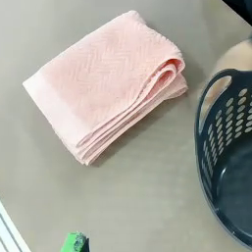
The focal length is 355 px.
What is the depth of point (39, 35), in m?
0.712
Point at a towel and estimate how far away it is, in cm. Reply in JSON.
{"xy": [107, 83], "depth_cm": 59.6}
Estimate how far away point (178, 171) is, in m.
0.602
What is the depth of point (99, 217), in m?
0.581
